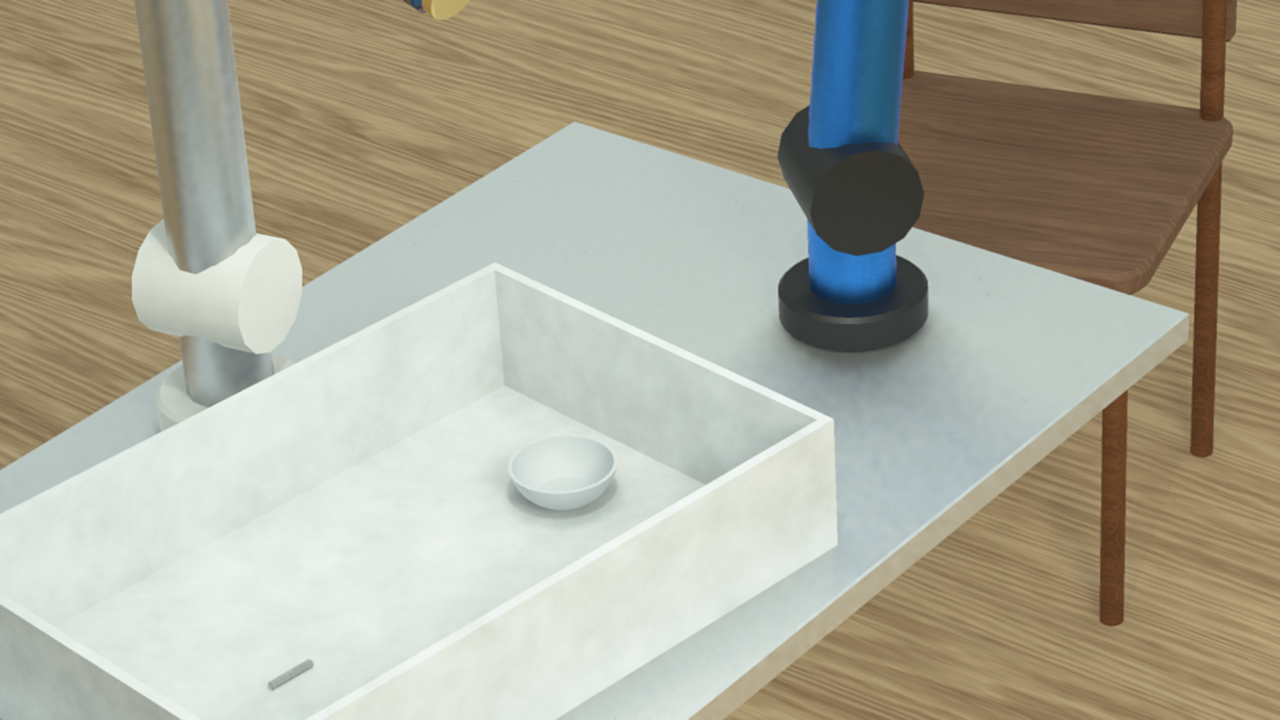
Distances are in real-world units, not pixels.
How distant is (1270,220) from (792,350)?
1855 millimetres

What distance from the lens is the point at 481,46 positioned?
5.48 m

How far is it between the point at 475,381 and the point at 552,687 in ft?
1.57

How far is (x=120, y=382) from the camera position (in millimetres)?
4664

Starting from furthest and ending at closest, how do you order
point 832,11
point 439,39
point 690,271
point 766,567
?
1. point 439,39
2. point 690,271
3. point 832,11
4. point 766,567

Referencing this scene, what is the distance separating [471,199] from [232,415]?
59.8 centimetres

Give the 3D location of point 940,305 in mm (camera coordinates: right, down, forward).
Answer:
(272, -49, 3229)

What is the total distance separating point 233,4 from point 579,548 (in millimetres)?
2909

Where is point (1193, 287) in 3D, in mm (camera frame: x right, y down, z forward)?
(733, -96, 4725)

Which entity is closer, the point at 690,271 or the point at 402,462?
the point at 402,462

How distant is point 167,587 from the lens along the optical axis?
289.7 centimetres

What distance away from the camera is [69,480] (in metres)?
2.83

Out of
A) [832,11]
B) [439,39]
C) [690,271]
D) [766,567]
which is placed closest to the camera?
[766,567]

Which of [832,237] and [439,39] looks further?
[439,39]

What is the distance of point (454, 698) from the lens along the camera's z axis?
2625 millimetres

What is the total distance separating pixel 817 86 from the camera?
308.7 centimetres

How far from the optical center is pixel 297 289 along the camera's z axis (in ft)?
10.07

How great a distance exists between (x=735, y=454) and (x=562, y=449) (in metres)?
0.16

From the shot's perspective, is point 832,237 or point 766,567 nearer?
point 766,567

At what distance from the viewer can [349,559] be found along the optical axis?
9.572ft

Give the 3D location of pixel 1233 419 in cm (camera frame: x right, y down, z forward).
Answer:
(73.8, 7.4, 443.6)

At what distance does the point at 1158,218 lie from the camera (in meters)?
3.94

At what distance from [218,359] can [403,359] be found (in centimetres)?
15.9
